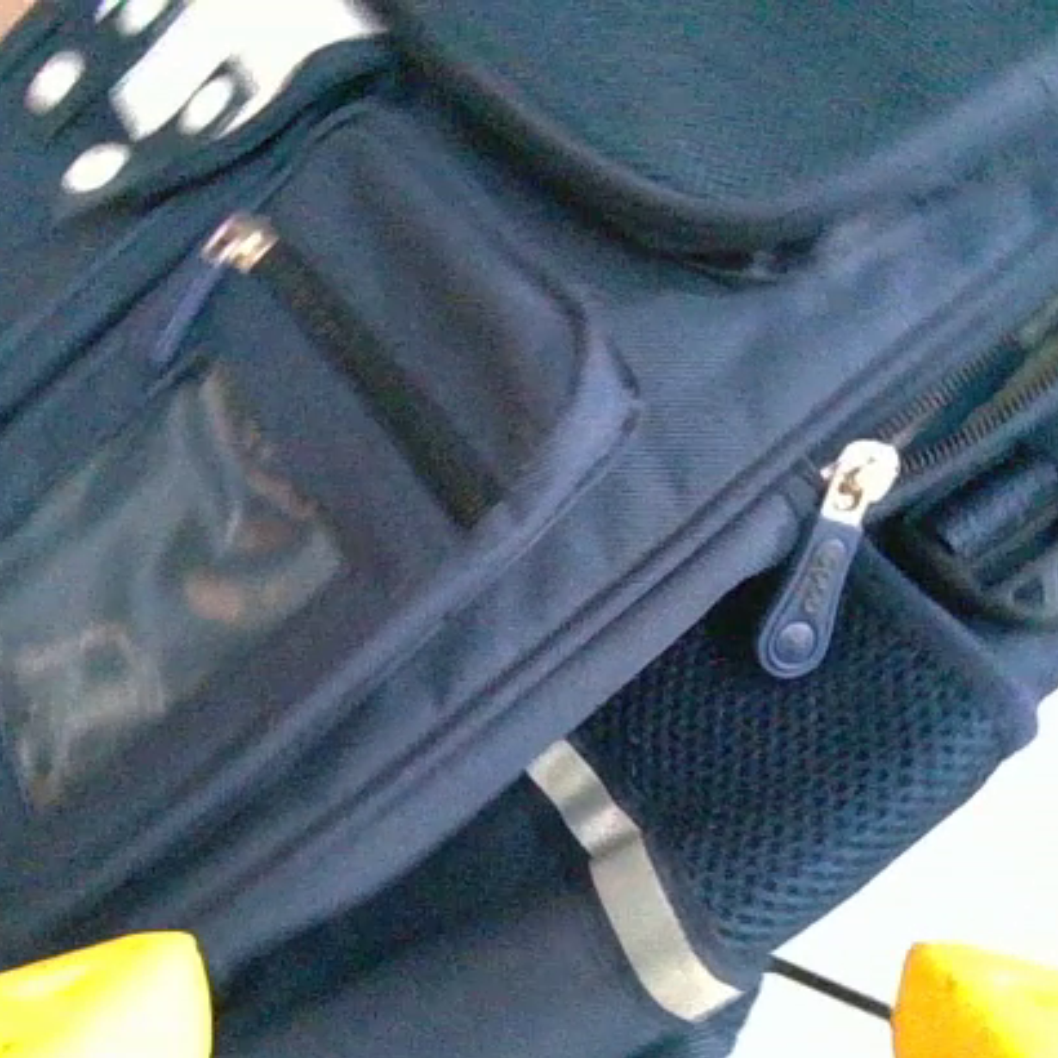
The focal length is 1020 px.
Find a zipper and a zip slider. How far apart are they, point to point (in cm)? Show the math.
Zipper: pixel (989, 393), depth ≈ 18.6 cm
Zip slider: pixel (793, 638), depth ≈ 18.2 cm
Difference across the image ≈ 5.8 cm
Depth difference = 18.6 - 18.2 = 0.4 cm
Straight-line distance = √(difference across the image² + depth difference²) = √(5.8² + 0.4²) = 5.8 cm
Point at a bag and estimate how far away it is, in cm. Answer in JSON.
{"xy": [365, 445], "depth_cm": 19.6}
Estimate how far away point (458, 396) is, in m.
0.188
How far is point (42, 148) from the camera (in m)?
0.284
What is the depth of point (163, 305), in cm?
23.4
